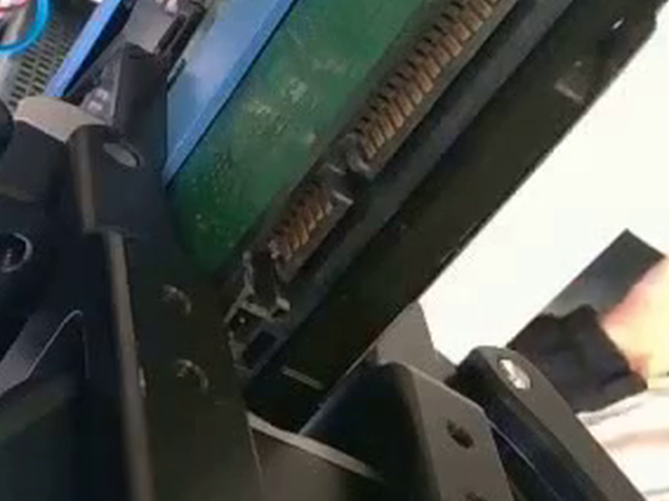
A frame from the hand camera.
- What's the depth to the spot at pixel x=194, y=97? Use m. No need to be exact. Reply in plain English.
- The camera is separated from the spot at pixel x=194, y=97 by 0.13 meters.
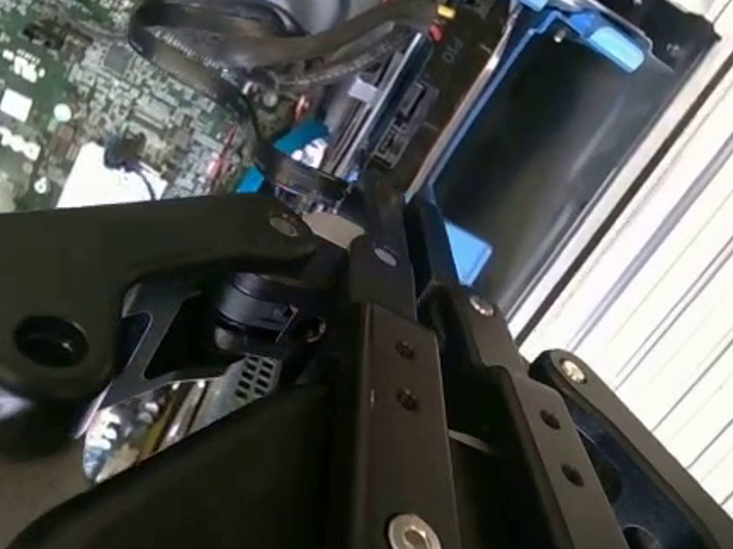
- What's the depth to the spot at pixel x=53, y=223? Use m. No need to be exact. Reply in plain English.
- The camera is separated from the spot at pixel x=53, y=223 by 0.09 meters.
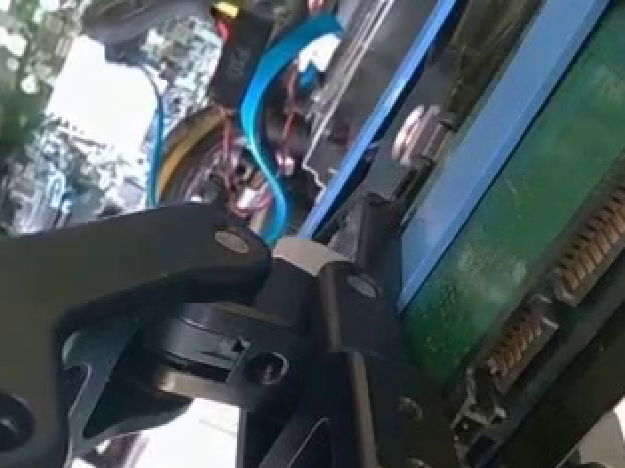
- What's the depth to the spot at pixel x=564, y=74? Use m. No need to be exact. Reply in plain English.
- The camera is separated from the spot at pixel x=564, y=74 by 0.12 meters.
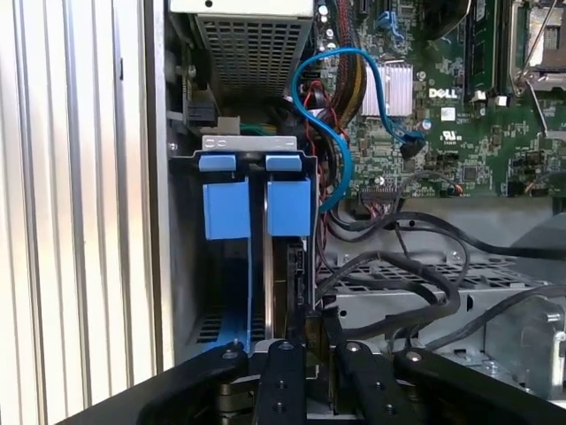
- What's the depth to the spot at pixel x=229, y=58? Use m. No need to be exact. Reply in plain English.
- The camera is separated from the spot at pixel x=229, y=58 by 0.20 meters.
